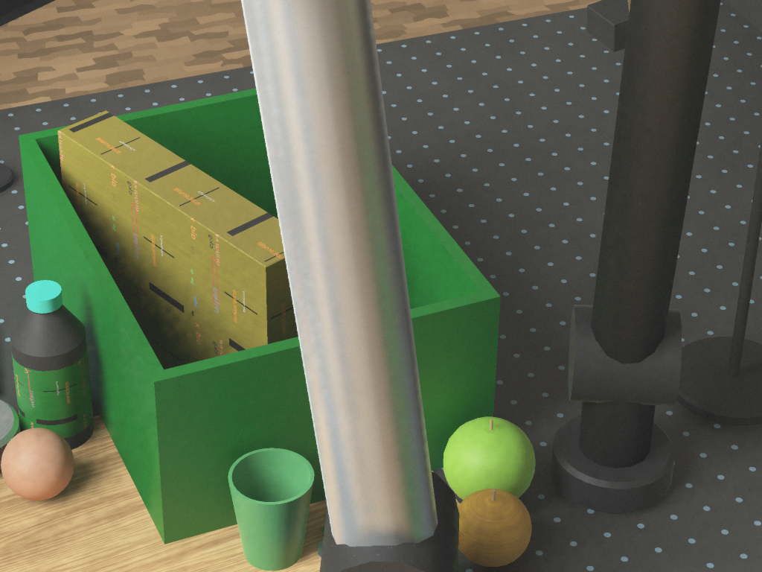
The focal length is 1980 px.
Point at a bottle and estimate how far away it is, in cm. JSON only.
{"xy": [52, 366], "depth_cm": 167.8}
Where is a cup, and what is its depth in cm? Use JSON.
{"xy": [271, 506], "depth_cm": 156.1}
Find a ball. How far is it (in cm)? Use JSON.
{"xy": [37, 464], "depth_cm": 164.2}
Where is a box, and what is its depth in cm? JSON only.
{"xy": [177, 243], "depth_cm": 171.5}
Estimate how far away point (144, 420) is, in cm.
160.4
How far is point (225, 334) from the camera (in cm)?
171.5
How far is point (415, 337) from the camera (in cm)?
162.7
